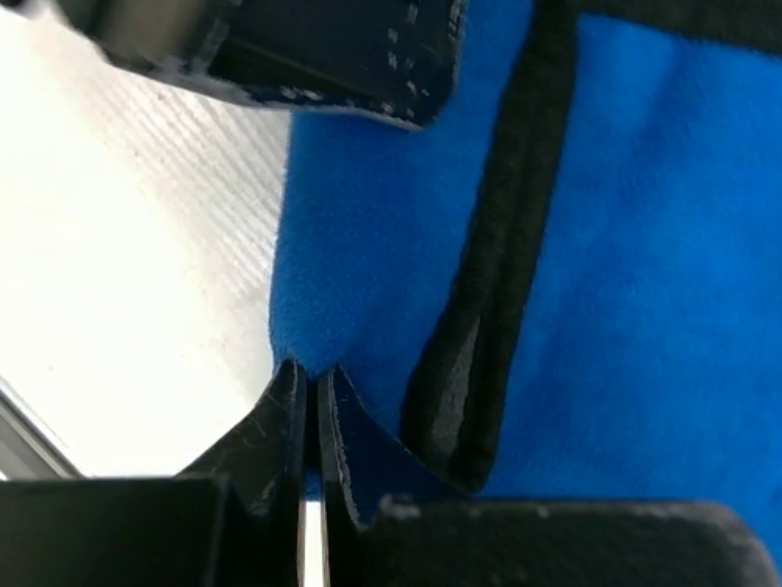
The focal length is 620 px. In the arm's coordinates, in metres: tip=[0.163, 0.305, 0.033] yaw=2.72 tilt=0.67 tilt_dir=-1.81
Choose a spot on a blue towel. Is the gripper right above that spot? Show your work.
Blue towel: at (659, 374)
Spot straight below the gripper: (325, 349)
Error right in the image: about 0.085 m
Error up in the image: about -0.002 m
Image right, in the arm's axes = (cos(yaw), sin(yaw)) = (cos(2.72), sin(2.72)) = (-0.912, 0.409)
Image up, in the arm's axes = (-sin(yaw), cos(yaw)) = (-0.409, -0.912)
Move = error right * image right + error up * image up = 0.085 * (-0.912, 0.409) + (-0.002) * (-0.409, -0.912) = (-0.077, 0.037) m
New position = tip + move = (0.163, 0.305) + (-0.077, 0.037) = (0.086, 0.342) m
Distance to move = sqrt((-0.077)^2 + 0.037^2) = 0.085 m
Lined up (within 0.02 m)? 0.085 >= 0.02, so no
